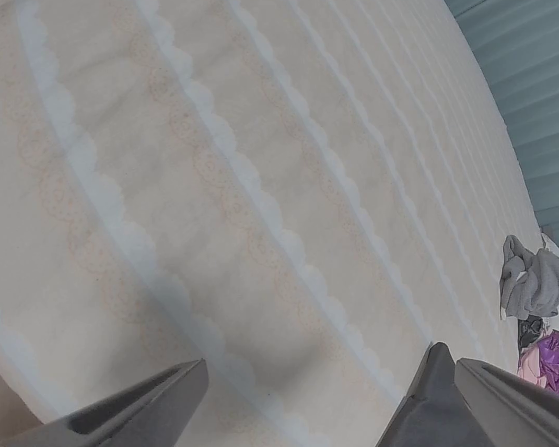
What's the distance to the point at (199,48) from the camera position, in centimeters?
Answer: 16.8 centimeters
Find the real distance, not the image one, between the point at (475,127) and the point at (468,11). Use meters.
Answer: 1.063 meters
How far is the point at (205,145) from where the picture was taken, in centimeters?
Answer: 15.9 centimeters
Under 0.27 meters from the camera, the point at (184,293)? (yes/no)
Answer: Yes
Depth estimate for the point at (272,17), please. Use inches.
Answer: 8.3 inches
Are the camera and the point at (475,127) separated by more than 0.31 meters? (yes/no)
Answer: Yes
